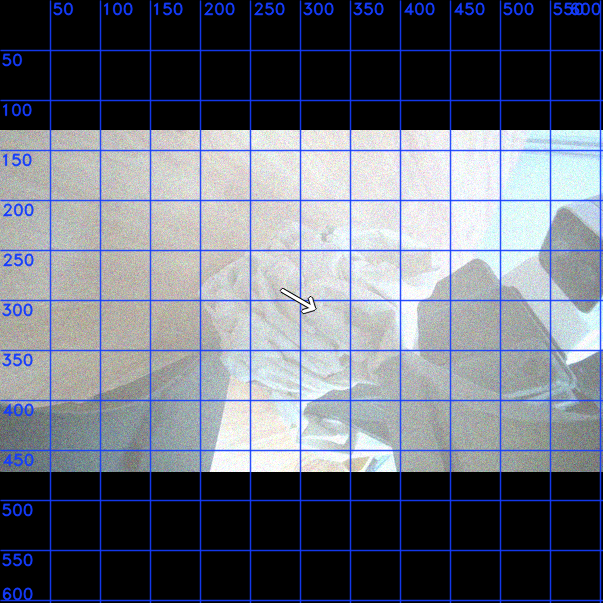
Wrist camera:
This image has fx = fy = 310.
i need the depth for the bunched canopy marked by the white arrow Looks like 10.9 centimetres.
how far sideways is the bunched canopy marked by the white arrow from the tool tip 0.4 centimetres right, roughly.
